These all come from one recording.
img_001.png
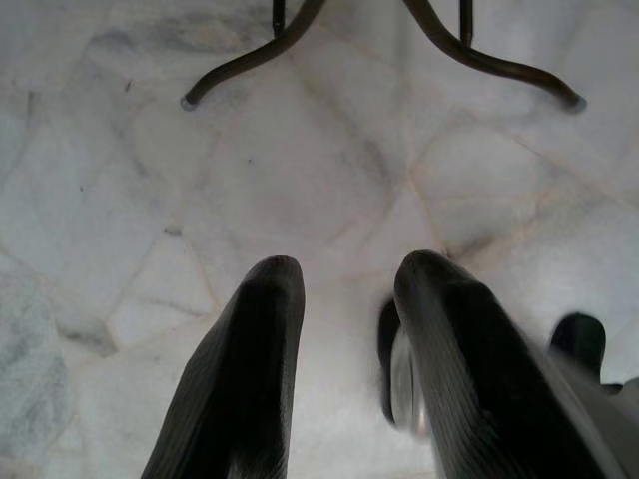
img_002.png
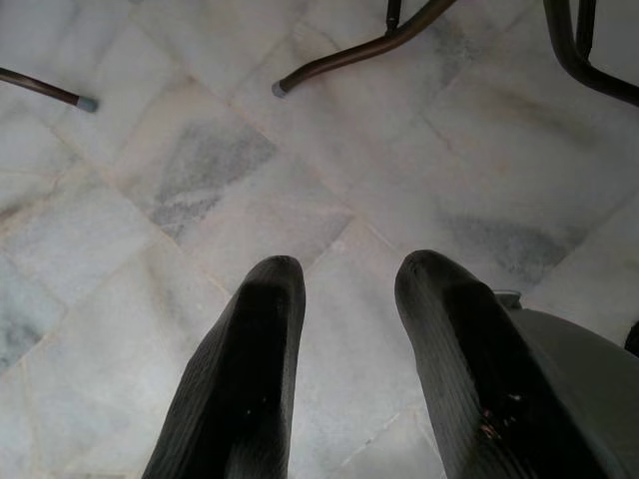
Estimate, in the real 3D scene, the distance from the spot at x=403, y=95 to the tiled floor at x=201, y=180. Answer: 14.8 in
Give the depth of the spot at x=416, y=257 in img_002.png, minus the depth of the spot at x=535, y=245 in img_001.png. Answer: -20.8 in
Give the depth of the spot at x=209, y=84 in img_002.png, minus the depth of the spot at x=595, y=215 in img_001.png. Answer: 5.1 in
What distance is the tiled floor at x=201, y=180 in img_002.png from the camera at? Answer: 28.3 in
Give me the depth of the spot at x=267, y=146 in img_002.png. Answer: 27.7 in
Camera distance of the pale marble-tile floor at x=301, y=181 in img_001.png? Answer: 26.2 in
